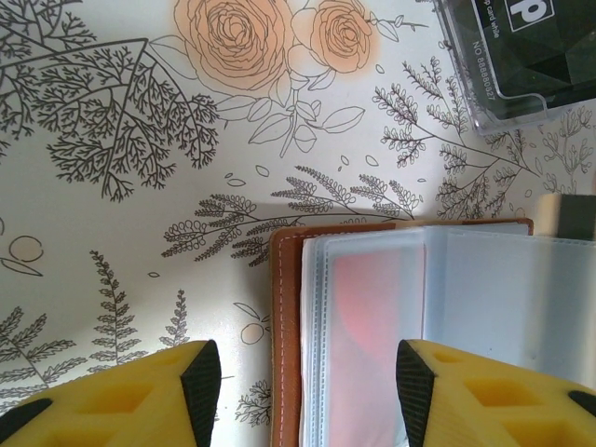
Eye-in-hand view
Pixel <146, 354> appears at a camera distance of 11.4 centimeters.
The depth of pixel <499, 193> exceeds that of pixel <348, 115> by 4.8 centimeters.
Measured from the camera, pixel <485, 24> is 15.2 centimeters away.
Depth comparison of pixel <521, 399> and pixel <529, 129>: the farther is pixel <529, 129>.
